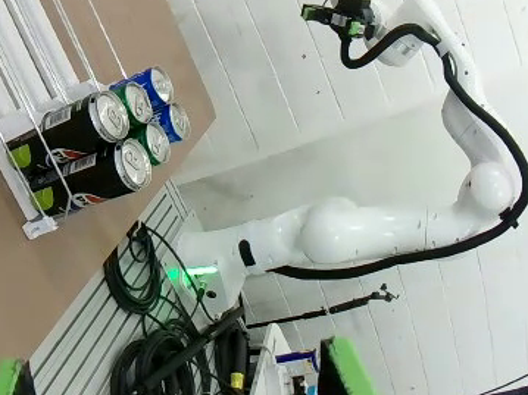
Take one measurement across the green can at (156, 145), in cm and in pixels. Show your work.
Real size ~ 5.0 cm
Edge pixels: (142, 126), (167, 159)
Apparent size = sqrt((167 - 142)**2 + (159 - 126)**2) = 41 px
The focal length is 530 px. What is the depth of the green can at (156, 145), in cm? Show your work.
Depth = focal length * real size / apparent size = 530 * 5.0 / 41 = 64.6 cm
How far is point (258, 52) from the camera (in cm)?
206.9
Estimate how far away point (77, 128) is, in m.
0.525
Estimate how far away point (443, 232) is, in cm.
92.2
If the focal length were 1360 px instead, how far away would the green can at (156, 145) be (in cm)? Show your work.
Depth = focal length * real size / apparent size = 1360 * 5.0 / 41 = 165.9 cm
